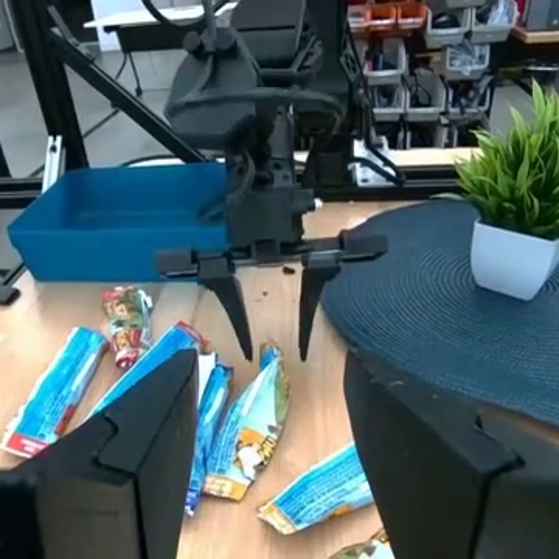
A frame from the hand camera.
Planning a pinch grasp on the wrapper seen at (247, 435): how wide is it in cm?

3.9

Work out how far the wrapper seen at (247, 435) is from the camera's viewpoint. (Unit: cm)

35.0

